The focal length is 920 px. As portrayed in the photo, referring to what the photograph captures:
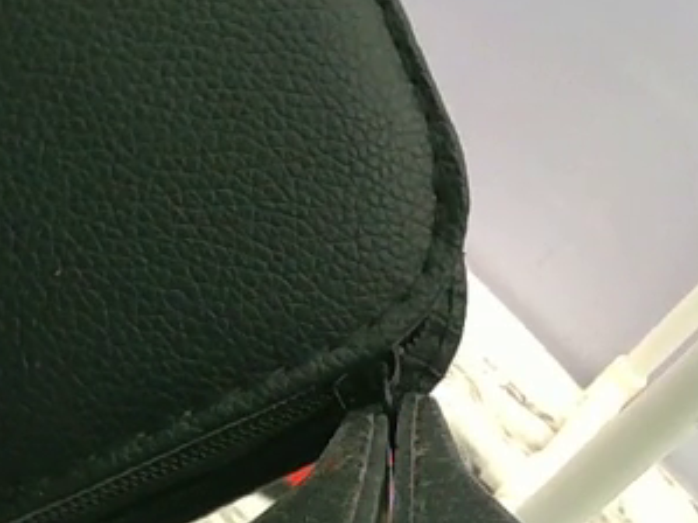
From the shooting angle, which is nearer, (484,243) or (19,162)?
(19,162)

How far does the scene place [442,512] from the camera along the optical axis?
9.2cm

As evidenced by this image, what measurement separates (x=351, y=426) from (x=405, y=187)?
3.3 cm

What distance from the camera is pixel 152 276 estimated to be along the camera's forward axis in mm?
125

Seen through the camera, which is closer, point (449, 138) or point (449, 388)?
point (449, 138)

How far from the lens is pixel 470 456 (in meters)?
0.637

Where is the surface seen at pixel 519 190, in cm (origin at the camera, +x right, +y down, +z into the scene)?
(15.0, -6.2, 79.6)

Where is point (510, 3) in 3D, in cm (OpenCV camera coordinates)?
(13.3, -21.3, 75.4)

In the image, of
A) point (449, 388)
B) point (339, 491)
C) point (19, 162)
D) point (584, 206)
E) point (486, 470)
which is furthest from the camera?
point (584, 206)

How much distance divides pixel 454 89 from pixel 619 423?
49.0cm

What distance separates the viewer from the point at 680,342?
0.737 metres

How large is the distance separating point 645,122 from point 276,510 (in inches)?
26.95

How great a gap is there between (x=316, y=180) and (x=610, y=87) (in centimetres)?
65.0

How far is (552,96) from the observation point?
2.484ft

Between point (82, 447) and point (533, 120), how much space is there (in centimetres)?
69.2

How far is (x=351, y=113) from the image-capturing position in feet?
0.420

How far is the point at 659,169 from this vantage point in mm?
723

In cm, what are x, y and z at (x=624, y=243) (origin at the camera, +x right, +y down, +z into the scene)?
(23.2, -1.5, 75.7)

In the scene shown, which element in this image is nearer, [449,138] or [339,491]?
[339,491]

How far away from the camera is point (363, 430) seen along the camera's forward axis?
0.399ft

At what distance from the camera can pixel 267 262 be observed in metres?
0.126

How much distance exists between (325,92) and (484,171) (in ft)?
2.281

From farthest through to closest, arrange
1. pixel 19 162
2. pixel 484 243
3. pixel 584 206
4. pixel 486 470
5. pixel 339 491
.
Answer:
pixel 484 243 > pixel 584 206 > pixel 486 470 > pixel 19 162 > pixel 339 491
